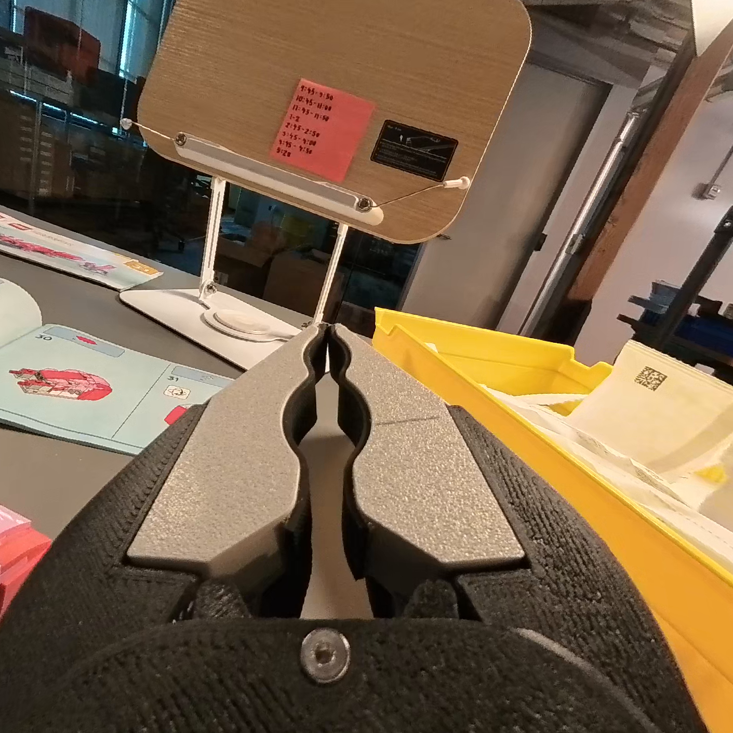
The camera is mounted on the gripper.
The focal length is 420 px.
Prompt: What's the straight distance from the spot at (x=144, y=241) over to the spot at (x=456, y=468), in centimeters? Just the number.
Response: 419.2

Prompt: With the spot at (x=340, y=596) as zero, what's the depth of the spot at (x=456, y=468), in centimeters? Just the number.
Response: -11.2

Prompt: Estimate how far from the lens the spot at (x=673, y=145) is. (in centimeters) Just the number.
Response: 247.3

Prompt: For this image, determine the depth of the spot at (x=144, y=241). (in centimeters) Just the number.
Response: 356.5

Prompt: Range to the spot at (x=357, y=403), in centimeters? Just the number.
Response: 10.0

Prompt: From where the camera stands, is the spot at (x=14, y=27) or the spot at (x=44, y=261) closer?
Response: spot at (x=44, y=261)

